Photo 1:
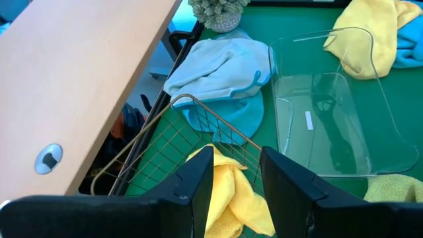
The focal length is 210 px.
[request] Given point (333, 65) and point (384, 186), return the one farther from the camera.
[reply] That's point (333, 65).
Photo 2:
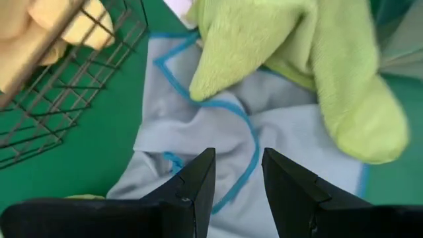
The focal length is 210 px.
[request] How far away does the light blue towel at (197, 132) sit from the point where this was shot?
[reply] I'd estimate 20 centimetres.
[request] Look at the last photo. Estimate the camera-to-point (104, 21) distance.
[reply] The camera is 20 centimetres from point (104, 21).
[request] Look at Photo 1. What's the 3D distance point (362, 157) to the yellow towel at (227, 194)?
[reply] That's roughly 25 centimetres.
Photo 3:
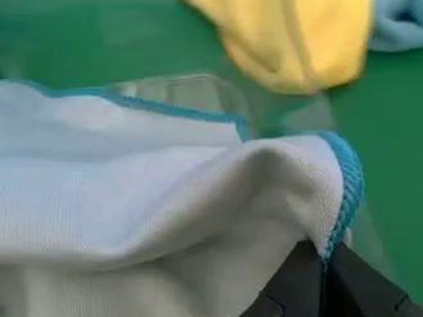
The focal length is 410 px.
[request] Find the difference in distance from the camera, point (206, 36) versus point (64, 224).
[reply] Depth difference is 14 centimetres.
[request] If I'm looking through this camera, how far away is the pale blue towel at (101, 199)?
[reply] I'd estimate 13 centimetres.
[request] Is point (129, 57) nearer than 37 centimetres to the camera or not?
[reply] yep
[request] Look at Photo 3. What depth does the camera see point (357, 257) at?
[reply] The camera is 9 centimetres from point (357, 257).
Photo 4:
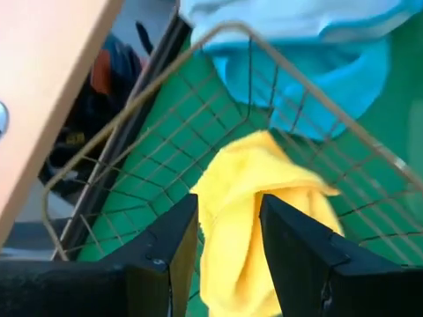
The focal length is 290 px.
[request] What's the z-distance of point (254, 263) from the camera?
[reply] It's roughly 24 centimetres from the lens.
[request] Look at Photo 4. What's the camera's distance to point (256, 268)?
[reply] It's about 24 centimetres away.
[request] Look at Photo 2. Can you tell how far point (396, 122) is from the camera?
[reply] Estimated at 21 centimetres.
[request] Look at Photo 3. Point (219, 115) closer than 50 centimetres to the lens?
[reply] yep
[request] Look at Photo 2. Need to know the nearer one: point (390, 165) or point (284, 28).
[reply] Point (284, 28) sits closer.
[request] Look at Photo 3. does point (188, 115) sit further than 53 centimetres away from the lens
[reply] nope
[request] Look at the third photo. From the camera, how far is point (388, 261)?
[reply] The camera is 21 centimetres from point (388, 261).
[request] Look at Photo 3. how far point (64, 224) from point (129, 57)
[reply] Just about 16 centimetres.
